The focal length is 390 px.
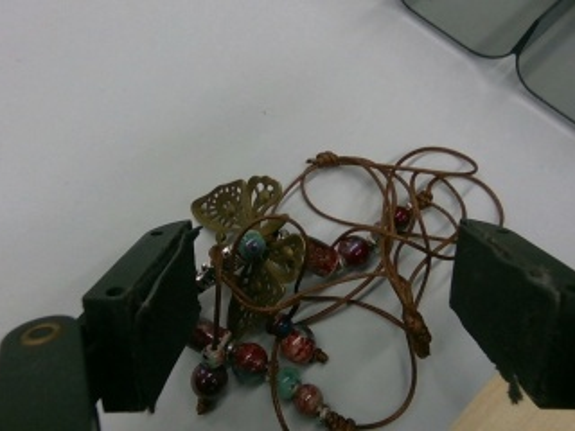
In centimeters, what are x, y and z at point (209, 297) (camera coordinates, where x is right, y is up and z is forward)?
(-2.4, -2.5, 12.2)

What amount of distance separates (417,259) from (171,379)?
84 mm

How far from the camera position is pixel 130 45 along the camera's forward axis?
161 millimetres

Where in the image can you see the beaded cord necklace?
(318, 277)

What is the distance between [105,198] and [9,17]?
102 mm

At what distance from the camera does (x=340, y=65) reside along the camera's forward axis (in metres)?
0.155

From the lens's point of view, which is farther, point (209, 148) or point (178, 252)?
point (209, 148)

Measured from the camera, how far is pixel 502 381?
113 mm

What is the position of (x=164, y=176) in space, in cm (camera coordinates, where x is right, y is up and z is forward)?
(-4.3, 1.4, 13.9)

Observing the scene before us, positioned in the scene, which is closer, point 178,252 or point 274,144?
point 178,252

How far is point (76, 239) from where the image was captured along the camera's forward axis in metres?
0.131

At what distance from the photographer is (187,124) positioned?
0.480 ft

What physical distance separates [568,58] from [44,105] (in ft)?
0.679

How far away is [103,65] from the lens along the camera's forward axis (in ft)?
0.517

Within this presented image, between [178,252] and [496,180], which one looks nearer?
[178,252]

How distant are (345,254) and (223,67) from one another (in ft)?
0.298

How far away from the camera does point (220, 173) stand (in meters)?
0.139

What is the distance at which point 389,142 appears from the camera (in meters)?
0.142
